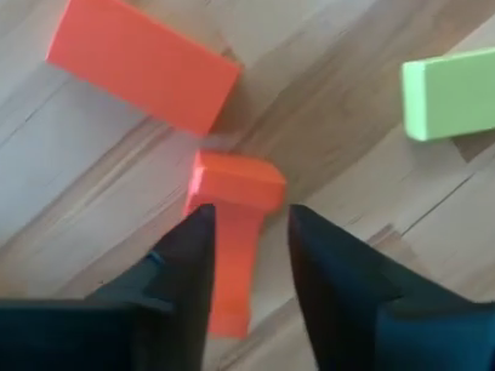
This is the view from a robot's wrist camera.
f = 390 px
<question>What would you say the width of the red-orange block at pixel (115, 49) is, in centimetres?</question>
<answer>About 2.8 centimeters.</answer>
